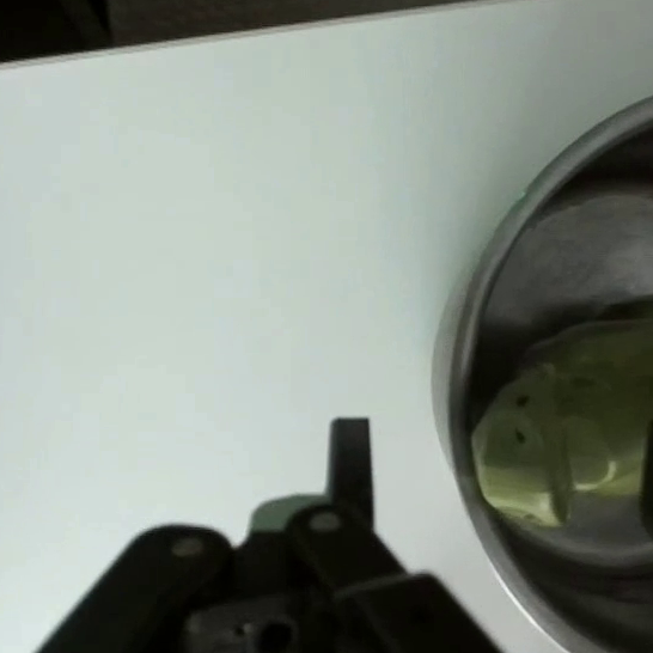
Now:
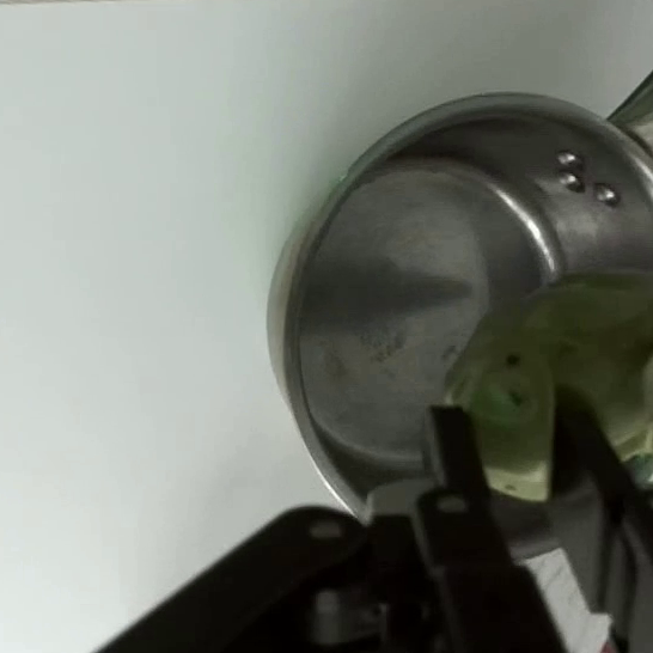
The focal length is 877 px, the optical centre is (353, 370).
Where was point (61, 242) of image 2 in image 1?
[249, 303]
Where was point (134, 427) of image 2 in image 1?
hidden
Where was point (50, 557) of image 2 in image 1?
out of view
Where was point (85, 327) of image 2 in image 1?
[276, 399]
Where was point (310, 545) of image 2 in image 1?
on the gripper
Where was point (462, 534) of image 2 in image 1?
on the gripper
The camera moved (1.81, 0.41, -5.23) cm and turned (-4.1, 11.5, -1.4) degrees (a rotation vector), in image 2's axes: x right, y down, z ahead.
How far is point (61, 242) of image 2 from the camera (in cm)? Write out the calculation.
Same point in image 1: (249, 303)
Lens distortion: small
With the camera's turn undone = (249, 303) rotated by (4.1, -11.5, 1.4) degrees = (64, 230)
Disparity in y = 230 - 242 = -12 px
Pixels from centre = 230 - 370 = -140 px
Depth = (focal length × move down - pixels from centre × move ahead) / disparity = (877 × 0.41 - (-140) × (-5.23)) / (-12) = (359.57 - 732.2) / (-12) = -372.63 / (-12) = 31.1 cm
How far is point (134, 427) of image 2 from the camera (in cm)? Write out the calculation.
Same point in image 1: hidden, so can't triangulate
Estimated depth ≈ 32.7 cm
